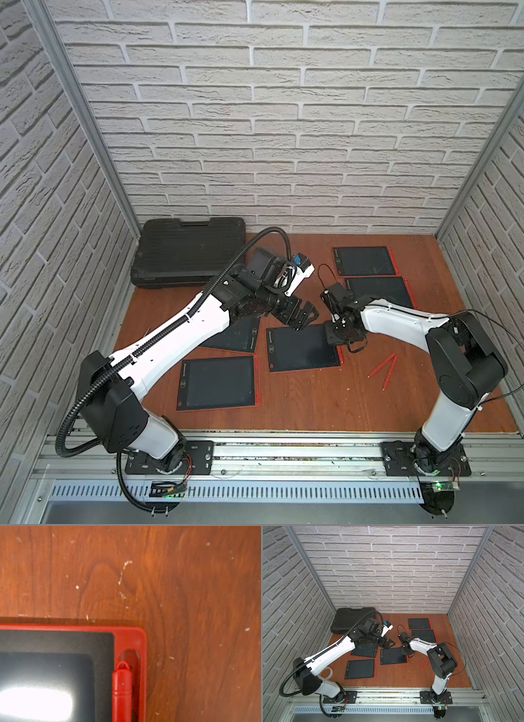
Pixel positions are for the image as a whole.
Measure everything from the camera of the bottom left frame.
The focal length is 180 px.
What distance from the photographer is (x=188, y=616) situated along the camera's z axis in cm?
8.9

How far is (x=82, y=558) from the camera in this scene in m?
0.084

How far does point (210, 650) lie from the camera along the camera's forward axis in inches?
3.59

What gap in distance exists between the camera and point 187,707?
3.68 inches

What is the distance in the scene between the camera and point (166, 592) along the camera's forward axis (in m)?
0.087

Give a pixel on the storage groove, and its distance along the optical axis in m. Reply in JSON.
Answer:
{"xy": [132, 658], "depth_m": 0.087}

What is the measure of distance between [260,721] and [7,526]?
150 mm

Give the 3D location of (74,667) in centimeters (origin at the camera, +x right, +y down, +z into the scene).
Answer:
(-2.7, 2.0, 8.7)

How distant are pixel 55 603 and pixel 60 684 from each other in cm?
3.6

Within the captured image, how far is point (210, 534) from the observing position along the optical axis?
86 mm

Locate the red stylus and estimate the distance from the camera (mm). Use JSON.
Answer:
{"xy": [121, 706], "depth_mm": 79}

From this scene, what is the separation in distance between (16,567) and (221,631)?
0.098 m

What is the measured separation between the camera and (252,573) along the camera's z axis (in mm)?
89

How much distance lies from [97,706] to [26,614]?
5.3 centimetres

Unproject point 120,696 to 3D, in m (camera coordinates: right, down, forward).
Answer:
(-0.005, 0.030, 0.079)

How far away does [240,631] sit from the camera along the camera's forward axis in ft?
0.299
